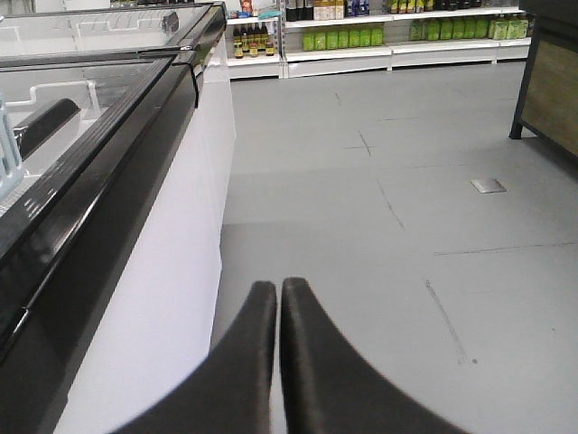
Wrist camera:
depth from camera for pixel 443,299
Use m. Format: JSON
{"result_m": 1.4}
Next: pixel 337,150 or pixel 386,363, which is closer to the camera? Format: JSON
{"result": "pixel 386,363"}
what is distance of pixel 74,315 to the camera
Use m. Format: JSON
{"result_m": 0.3}
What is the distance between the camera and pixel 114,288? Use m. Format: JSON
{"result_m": 0.4}
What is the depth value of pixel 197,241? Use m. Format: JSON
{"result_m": 0.8}
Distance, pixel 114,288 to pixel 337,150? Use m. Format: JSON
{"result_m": 2.2}
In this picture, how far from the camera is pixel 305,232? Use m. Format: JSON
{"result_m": 1.8}
